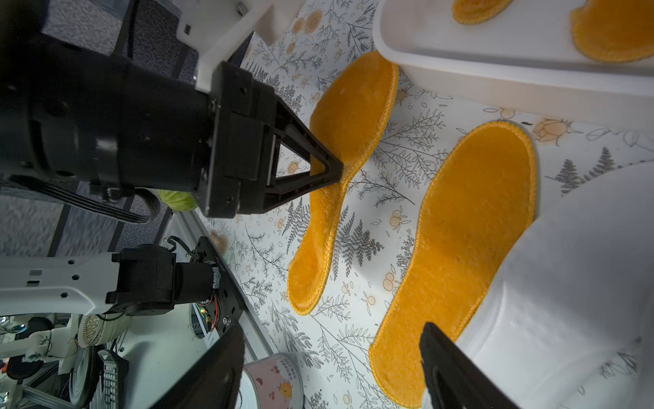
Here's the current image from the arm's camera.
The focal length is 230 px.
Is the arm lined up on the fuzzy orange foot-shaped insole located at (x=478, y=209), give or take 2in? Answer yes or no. no
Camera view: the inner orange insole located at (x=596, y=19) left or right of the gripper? right
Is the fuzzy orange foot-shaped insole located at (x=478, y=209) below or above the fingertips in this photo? above
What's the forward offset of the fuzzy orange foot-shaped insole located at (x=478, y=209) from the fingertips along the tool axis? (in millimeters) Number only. 107
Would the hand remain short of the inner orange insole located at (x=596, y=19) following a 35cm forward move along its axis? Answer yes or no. no
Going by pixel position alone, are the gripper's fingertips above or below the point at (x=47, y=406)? above
